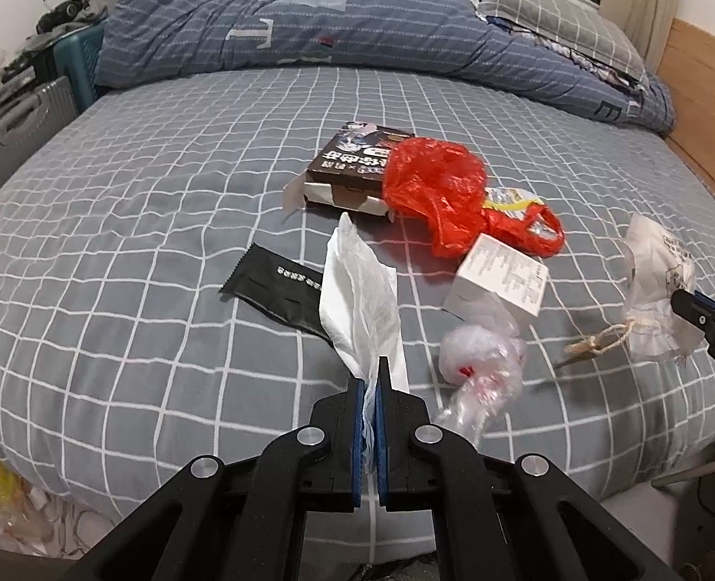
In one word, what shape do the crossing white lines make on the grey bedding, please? Squares
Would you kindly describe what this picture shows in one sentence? A black two-fingered gripper holds a white tissue over a bed with grey checked bedding, where boxes, plastic bags and a black sachet are scattered.
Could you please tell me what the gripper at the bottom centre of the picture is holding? It is holding a crumpled white tissue.
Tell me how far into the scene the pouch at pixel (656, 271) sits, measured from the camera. 15.4 cm
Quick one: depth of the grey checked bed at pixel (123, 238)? 28.6 cm
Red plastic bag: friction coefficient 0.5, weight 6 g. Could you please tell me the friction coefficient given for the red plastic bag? The friction coefficient given for the red plastic bag is 0.5.
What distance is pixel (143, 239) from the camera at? 28.7 cm
